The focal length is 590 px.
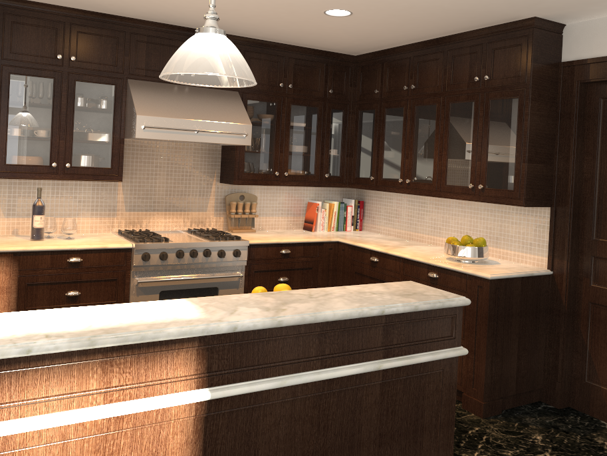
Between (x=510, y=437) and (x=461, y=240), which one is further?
(x=461, y=240)

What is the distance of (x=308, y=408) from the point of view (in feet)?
6.28

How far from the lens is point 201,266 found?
4523 mm

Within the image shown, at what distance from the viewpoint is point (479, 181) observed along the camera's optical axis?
4.23 m

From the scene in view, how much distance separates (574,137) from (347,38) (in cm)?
190

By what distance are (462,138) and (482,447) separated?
6.88 ft

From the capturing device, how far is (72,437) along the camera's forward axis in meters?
1.53

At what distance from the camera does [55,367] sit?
1496 mm

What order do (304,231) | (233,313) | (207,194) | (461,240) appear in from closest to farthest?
(233,313) → (461,240) → (207,194) → (304,231)

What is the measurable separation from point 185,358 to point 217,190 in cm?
362

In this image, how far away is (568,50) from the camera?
3.91m

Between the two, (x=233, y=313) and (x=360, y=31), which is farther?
(x=360, y=31)

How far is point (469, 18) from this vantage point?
389 cm

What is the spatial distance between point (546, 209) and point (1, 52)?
393 centimetres

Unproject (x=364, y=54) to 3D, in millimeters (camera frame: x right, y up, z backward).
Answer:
(568, 1597, -5310)

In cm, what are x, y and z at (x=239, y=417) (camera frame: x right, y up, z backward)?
(-19, -55, -179)

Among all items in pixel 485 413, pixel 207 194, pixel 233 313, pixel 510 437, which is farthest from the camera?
pixel 207 194

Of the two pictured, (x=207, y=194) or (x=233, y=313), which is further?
(x=207, y=194)

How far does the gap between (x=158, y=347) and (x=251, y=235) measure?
348 centimetres

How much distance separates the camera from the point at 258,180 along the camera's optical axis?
5077 millimetres

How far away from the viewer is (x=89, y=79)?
4243 mm

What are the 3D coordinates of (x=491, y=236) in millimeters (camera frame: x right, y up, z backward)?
(1438, -63, -4531)

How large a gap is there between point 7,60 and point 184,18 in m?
1.27
